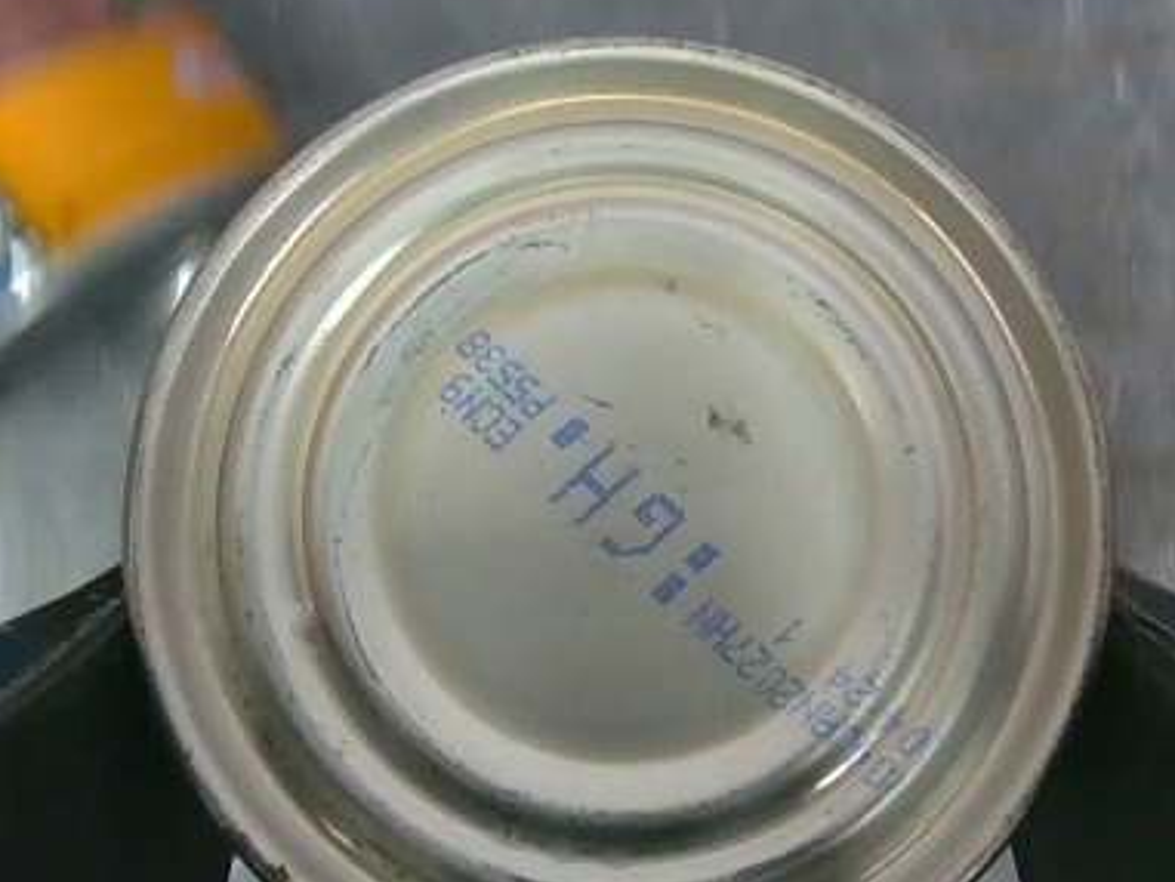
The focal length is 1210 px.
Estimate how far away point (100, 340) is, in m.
0.201
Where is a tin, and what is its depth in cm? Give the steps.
Pixel: (621, 510)
Edges: (176, 738), (1061, 329)
Apparent size = sqrt((1061 - 176)^2 + (738 - 329)^2) = 975 px
True size ≈ 8.3 cm
Depth = focal length * true size / apparent size = 1210 * 8.3 / 975 = 10.3 cm
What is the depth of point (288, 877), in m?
0.094
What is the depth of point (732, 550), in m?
0.100
